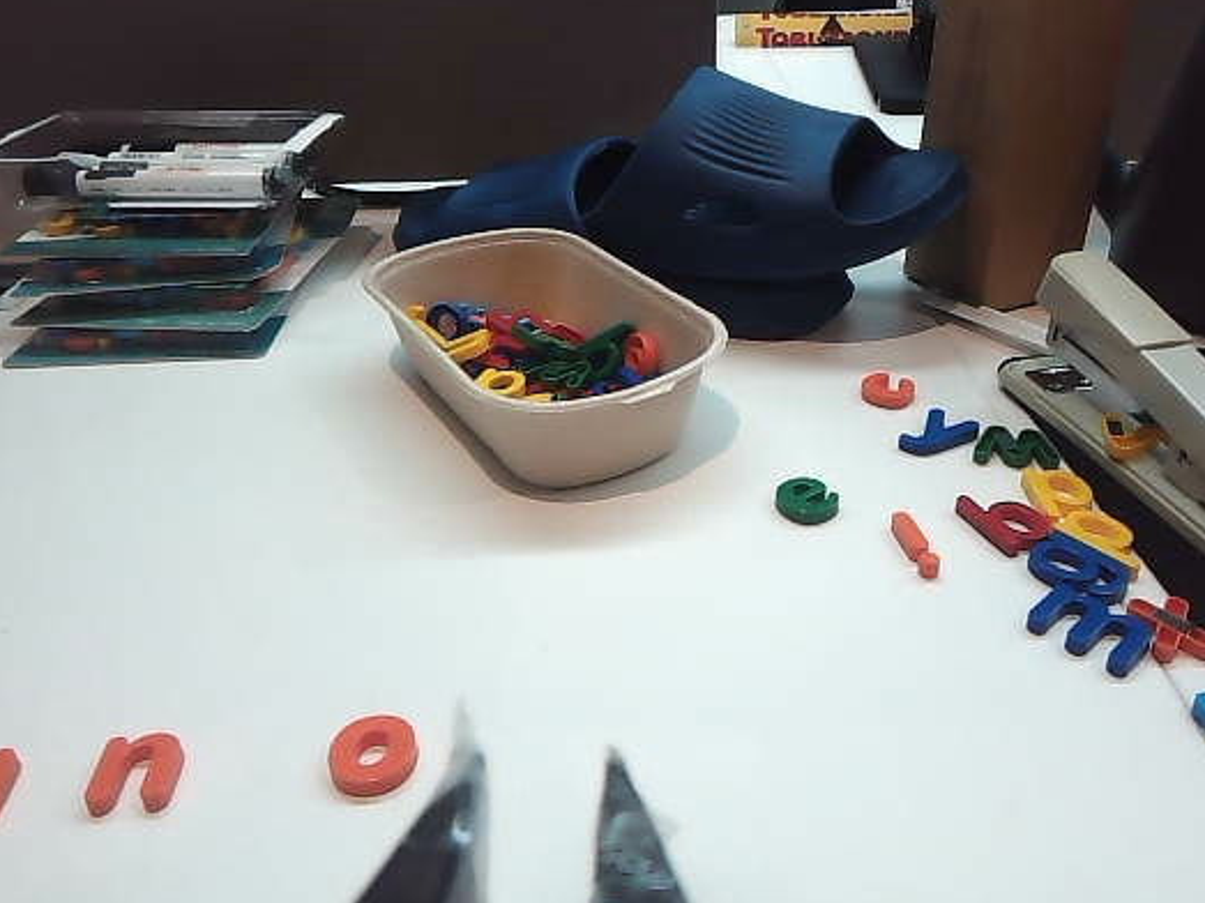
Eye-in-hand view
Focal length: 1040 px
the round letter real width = 26 mm
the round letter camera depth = 301 mm
